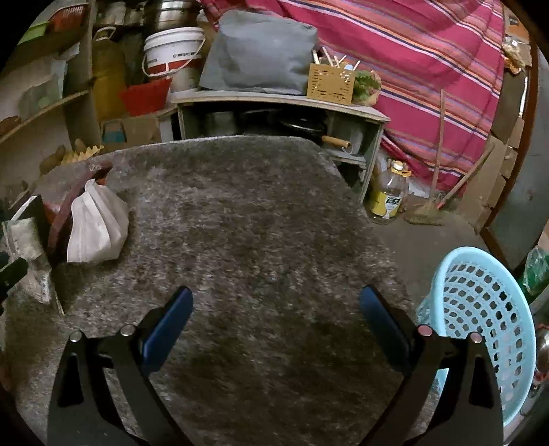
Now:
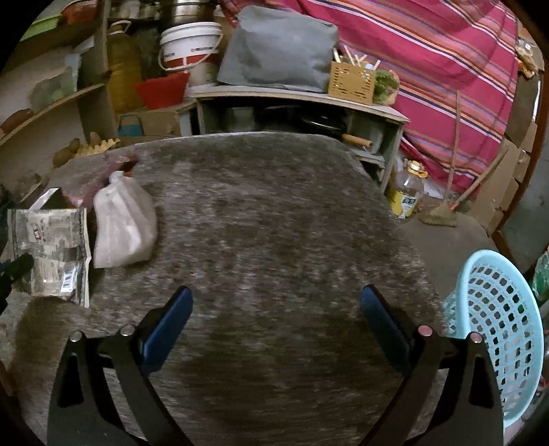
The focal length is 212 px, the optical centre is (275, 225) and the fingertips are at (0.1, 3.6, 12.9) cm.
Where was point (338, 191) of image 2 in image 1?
[304, 192]
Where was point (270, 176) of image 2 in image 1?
[237, 179]
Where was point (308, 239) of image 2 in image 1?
[268, 240]
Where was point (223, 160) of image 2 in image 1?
[195, 165]
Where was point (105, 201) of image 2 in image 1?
[79, 207]
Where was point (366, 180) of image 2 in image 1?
[336, 180]
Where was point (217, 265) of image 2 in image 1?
[178, 267]
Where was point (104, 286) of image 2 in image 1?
[78, 288]
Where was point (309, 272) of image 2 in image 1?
[267, 273]
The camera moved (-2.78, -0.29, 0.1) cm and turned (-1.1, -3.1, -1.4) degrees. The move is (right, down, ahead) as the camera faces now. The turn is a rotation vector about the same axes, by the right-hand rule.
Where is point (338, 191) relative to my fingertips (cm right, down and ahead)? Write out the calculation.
Same point in image 1: (304, 192)
Lens distortion: too large to triangulate
Depth by eye ≈ 25.8 cm
Right of the camera ≈ 8.0 cm
Down from the camera ≈ -4.3 cm
From the fingertips = (right, down, depth) − fingertips = (8.0, -4.3, 25.8) − (0.1, 3.6, 12.9) = (7.9, -7.9, 12.9) cm
Would the fingertips close on that exact spot? no
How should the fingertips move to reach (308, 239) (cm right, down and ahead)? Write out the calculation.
Same point in image 1: (268, 240)
Lens distortion: small
With the camera's turn undone = (268, 240) rotated by (1.1, 3.1, 1.4) degrees = (279, 236)
Parallax in x = 279 − 308 = -29 px
Pixels from centre = 279 − 275 = 4 px
Depth = (focal length × move right − pixels from centre × move ahead) / parallax = (212 × (-2.78) − 4 × 0.1) / (-29) = (-589.36 − 0.4) / (-29) = -589.76 / (-29) = 20.3 cm
Right of the camera = (x − centre x) × depth / focal length = (308 − 275) × 20.3 / 212 = 3.2 cm
Down from the camera = (y − centre y) × depth / focal length = (239 − 225) × 20.3 / 212 = 1.3 cm
From the fingertips = (right, down, depth) − fingertips = (3.2, 1.3, 20.3) − (0.1, 3.6, 12.9) = (3.1, -2.3, 7.4) cm
Would the fingertips close on that exact spot? no
